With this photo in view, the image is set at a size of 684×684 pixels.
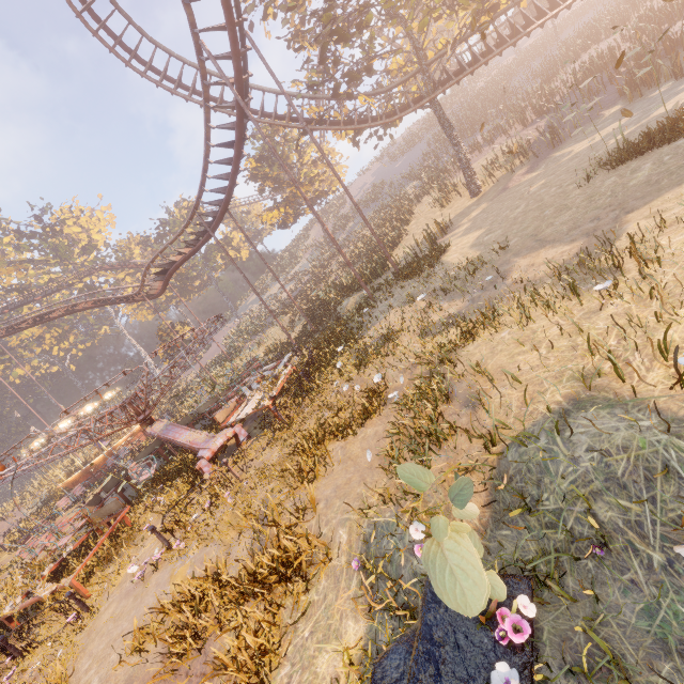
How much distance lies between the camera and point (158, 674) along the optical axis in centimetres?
503

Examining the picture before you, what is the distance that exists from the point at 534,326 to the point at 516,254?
522cm

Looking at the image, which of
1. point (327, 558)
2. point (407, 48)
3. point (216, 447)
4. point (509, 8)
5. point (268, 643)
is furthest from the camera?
point (407, 48)

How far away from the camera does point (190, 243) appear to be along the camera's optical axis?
20656 mm

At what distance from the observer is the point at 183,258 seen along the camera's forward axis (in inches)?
845

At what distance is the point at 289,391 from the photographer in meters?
12.6

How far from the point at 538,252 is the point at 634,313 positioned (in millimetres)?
5483

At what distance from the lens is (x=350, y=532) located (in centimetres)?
482

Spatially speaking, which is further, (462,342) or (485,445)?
(462,342)

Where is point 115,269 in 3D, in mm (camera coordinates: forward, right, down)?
(55656, -36785, -11740)

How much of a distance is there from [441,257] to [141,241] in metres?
64.8

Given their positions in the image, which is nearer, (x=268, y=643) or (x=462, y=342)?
(x=268, y=643)

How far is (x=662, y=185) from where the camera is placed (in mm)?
7105

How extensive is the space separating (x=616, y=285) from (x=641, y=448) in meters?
3.12

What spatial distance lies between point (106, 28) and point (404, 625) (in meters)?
30.0

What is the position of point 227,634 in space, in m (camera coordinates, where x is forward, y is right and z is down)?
(4.93, -1.66, 4.22)

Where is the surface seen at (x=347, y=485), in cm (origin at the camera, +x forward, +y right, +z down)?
(586, 10, 246)

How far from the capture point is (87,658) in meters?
6.14

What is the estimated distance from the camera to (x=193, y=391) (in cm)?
3231

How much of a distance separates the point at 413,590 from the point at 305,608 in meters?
1.73

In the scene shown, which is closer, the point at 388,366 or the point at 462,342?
the point at 462,342

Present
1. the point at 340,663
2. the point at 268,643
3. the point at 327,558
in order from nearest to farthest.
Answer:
1. the point at 340,663
2. the point at 268,643
3. the point at 327,558

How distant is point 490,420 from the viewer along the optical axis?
404 cm
